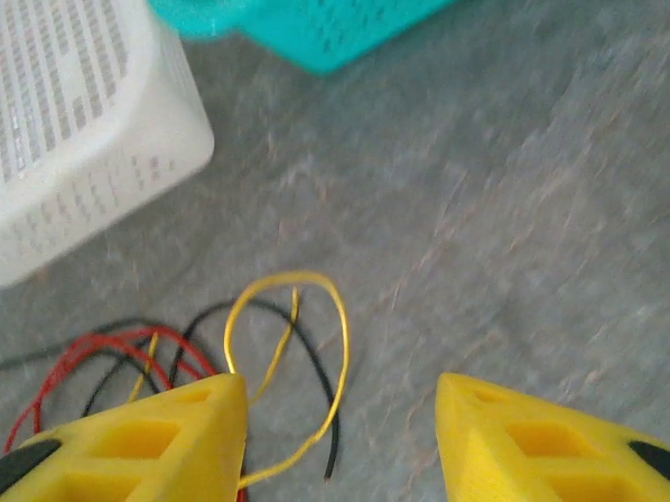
How far does the hand need to go straight ahead to be even with the white basket at (93, 123)? roughly 0.106 meters
Along the gripper's forward direction, how far do the fingertips have left to the teal basket at (319, 15)? roughly 0.151 meters
What's the planar correction from the current tool axis to the teal basket at (319, 15)? left 0.010 meters, up 0.073 meters
Please give the horizontal and the vertical move that line up the jaws with the white basket at (93, 123). left 0.099 meters, up 0.034 meters
